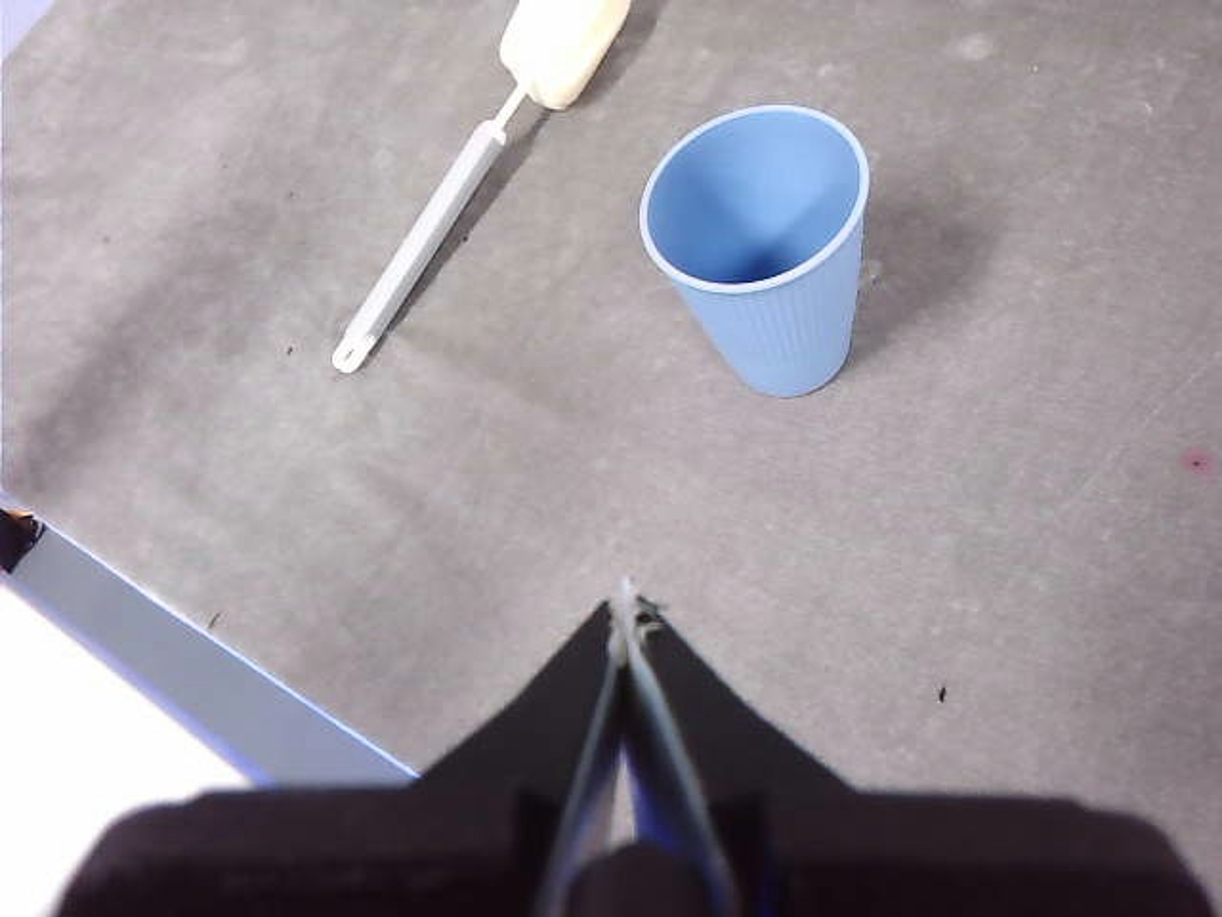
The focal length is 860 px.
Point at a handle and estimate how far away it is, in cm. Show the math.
Pixel: (485, 142)
Endpoints: (339, 370), (498, 124)
Apparent size = √((498 - 339)² + (370 - 124)²) = 293 px
Real size ≈ 16.6 cm
Distance from the camera = focal length × real size / apparent size = 860 × 16.6 / 293 = 48.7 cm
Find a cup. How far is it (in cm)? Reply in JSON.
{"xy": [753, 205], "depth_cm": 36.8}
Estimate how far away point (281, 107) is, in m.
0.598
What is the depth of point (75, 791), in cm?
44.1
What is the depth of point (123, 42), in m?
0.698
